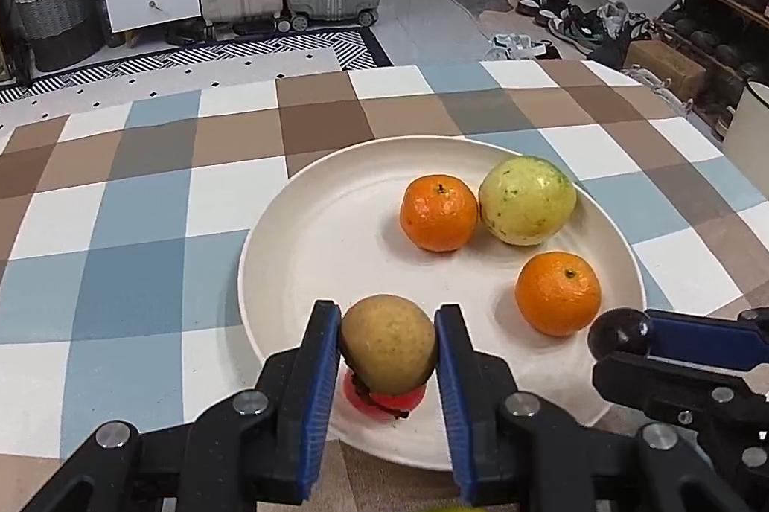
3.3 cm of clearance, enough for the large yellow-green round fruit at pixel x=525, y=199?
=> No
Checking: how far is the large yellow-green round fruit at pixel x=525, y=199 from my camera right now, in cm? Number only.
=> 25.1
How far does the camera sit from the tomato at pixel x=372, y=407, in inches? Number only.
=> 7.2
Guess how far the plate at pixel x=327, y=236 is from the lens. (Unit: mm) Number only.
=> 274
